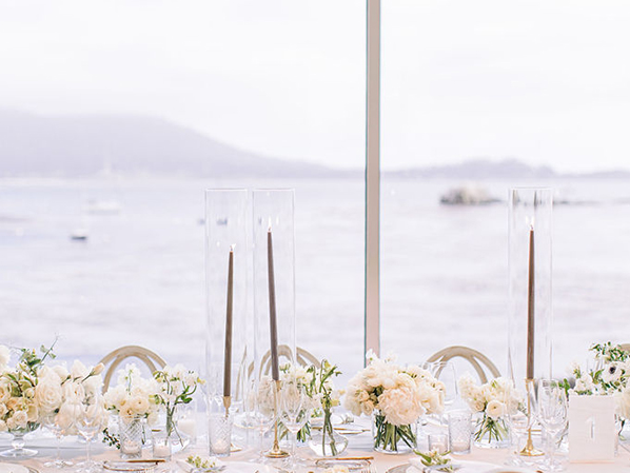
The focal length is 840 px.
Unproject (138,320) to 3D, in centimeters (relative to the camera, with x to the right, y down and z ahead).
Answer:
(-300, 143, 1413)

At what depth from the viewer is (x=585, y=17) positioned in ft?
39.0

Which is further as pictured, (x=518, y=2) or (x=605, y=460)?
(x=518, y=2)

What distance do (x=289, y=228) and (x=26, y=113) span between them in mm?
11582

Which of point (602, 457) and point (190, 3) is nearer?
point (602, 457)

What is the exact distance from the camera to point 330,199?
14.7 m

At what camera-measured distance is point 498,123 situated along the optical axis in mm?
11858

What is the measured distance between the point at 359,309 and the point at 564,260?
3436 mm

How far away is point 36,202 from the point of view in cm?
1435

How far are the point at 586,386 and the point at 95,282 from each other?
505 inches

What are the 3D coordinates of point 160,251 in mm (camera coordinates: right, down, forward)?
(-2685, 256, 14509)

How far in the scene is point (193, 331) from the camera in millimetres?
13974

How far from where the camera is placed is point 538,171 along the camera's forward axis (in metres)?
12.2

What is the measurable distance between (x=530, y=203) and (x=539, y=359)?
15.7 inches

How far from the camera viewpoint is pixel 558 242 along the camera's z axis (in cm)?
1422

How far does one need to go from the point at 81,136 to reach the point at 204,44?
92.8 inches

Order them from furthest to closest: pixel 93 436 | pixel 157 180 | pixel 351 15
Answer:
pixel 157 180 > pixel 351 15 > pixel 93 436

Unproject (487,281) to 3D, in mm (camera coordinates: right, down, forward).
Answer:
(2852, 753, 14085)

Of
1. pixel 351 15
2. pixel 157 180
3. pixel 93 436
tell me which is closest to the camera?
pixel 93 436

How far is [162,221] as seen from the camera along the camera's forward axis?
48.1ft

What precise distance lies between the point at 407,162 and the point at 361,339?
3.21m

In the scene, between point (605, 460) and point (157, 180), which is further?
point (157, 180)

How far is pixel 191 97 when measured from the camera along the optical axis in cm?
1205
